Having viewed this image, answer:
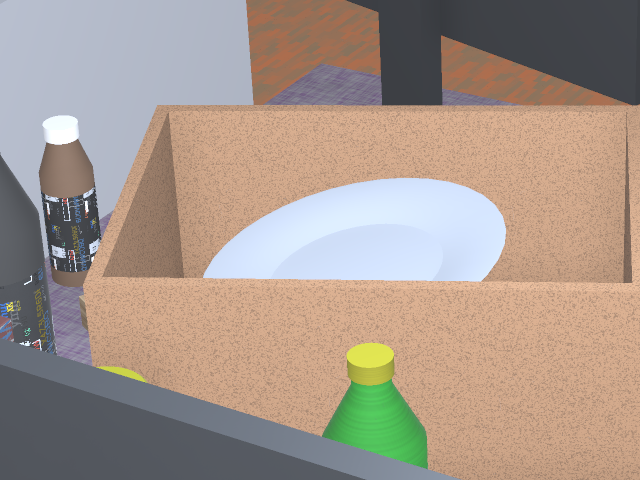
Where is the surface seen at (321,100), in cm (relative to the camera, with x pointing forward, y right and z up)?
(217.6, 0.2, 14.2)

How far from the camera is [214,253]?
6.016 ft

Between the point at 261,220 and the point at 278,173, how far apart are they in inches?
2.29

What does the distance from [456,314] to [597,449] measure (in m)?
0.150

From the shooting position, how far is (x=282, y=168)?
5.860 ft

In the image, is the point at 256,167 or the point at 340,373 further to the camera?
the point at 256,167

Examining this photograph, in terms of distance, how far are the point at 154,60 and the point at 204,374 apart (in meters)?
0.685

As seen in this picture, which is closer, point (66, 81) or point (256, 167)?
point (256, 167)

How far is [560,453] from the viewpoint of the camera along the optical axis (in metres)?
1.547

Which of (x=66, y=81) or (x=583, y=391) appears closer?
(x=583, y=391)

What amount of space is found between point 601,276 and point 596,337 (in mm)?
311

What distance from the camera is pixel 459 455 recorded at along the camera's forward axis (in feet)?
5.112

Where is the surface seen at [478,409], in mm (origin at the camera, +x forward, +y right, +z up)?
(1537, 114, -122)

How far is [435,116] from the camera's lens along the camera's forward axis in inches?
68.79

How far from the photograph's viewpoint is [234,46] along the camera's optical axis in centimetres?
229.1

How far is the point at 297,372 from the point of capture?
153.9cm

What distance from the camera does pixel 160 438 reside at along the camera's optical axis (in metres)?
1.024
